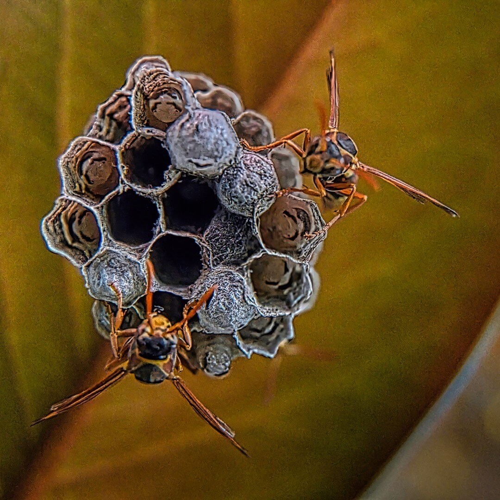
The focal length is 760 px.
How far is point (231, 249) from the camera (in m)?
0.06
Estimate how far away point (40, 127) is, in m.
0.08
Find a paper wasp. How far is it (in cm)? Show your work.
Location: (150, 358)
Edge pixels: (31, 424), (190, 347)
Size in the image = √((190 − 31)² + (424 − 347)²) = 177 px
Physical size ≈ 1.6 cm
Depth = focal length × physical size ÷ size in the image = 760 × 1.6 ÷ 177 = 6.9 cm
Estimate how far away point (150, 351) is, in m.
0.07
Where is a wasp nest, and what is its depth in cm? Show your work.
Location: (186, 214)
Edge pixels: (109, 99), (276, 351)
Size in the image = √((276 − 109)² + (351 − 99)²) = 302 px
Physical size ≈ 2.5 cm
Depth = focal length × physical size ÷ size in the image = 760 × 2.5 ÷ 302 = 6.3 cm
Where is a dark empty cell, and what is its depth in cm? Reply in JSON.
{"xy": [190, 205], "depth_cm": 6.3}
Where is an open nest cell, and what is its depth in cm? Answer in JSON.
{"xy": [176, 260], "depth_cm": 6.4}
